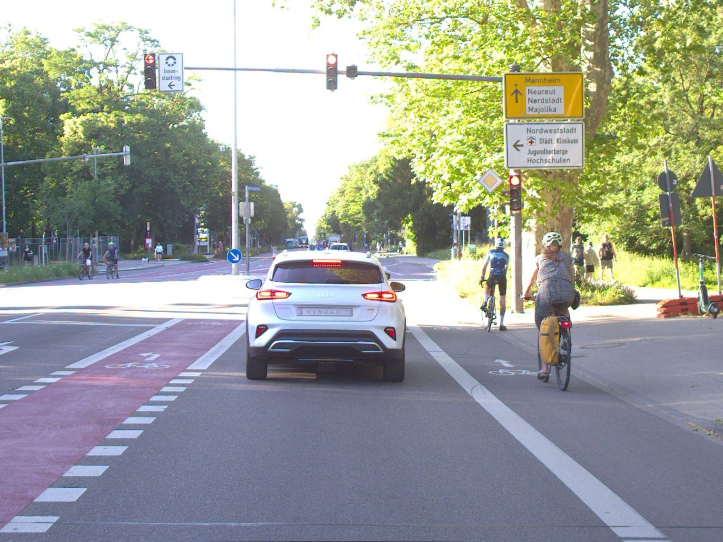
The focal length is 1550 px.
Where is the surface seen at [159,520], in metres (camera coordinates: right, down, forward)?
(-1.12, 1.37, 8.55)

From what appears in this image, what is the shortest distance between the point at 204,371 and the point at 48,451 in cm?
725

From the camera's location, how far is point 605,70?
3775 cm

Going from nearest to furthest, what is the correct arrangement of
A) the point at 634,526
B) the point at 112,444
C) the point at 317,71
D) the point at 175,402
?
1. the point at 634,526
2. the point at 112,444
3. the point at 175,402
4. the point at 317,71

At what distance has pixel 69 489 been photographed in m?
9.65

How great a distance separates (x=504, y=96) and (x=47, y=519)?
103 feet

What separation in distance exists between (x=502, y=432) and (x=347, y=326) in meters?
4.10

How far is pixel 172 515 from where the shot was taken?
28.8ft

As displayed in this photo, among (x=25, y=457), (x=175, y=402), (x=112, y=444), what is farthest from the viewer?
(x=175, y=402)

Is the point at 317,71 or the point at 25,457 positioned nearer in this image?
the point at 25,457

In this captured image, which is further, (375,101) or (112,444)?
(375,101)

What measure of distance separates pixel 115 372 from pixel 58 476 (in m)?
8.24

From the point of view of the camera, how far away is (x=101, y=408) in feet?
47.1

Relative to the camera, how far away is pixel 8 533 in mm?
8216

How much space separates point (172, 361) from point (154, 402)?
5099 mm

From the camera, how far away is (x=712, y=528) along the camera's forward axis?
28.3ft

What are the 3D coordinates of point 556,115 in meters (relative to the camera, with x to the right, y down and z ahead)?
(4.40, -3.48, 34.98)

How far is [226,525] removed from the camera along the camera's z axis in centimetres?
844

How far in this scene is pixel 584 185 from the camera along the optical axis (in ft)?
126

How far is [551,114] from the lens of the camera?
35018 mm

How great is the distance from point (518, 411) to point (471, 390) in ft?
7.40

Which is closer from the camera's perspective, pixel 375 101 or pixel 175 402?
pixel 175 402

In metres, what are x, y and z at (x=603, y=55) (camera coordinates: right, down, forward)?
(5.88, -5.19, 37.61)
